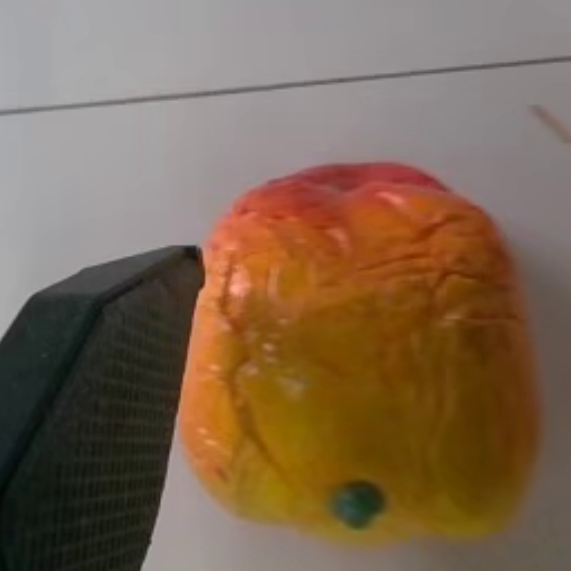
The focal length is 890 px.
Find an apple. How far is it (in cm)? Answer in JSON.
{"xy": [360, 353], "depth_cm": 11.5}
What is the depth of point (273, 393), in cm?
11.6
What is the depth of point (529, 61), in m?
0.185
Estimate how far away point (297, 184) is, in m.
0.134
